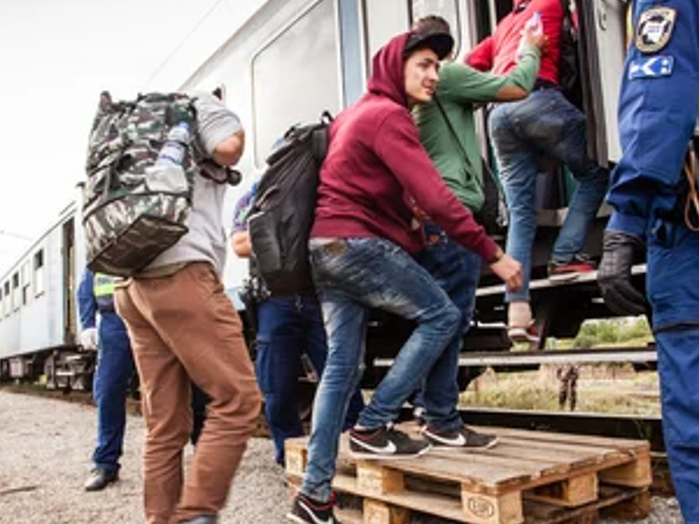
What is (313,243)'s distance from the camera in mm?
2835

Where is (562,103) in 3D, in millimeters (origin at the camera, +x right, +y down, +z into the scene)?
(1151, -852, 3786)

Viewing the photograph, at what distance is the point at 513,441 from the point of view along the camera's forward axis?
3.12m

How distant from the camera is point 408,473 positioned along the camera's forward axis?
2970 mm

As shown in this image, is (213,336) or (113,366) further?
(113,366)

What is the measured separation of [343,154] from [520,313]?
1.39 metres

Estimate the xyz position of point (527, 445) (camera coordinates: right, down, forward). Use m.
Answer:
(0.78, 0.82, 2.97)

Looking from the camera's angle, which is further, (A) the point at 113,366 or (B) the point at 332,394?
(A) the point at 113,366

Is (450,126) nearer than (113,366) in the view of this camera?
Yes

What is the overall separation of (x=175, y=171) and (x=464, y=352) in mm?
2685

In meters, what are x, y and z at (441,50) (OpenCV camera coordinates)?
(0.40, -0.93, 3.08)

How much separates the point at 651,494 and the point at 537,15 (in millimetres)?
2552

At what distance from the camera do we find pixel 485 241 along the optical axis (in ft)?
9.00

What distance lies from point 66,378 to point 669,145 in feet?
40.8

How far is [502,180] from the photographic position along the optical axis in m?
3.95

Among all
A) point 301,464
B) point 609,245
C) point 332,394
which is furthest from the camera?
point 301,464

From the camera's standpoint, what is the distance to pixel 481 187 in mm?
3399

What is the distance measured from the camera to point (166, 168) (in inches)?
89.4

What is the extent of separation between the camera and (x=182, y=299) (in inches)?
92.2

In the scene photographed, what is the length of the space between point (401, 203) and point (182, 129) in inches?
39.5

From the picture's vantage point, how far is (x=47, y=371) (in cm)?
1443

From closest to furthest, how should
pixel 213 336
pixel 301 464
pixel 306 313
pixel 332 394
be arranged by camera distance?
pixel 213 336
pixel 332 394
pixel 301 464
pixel 306 313

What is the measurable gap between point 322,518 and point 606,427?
2428 millimetres
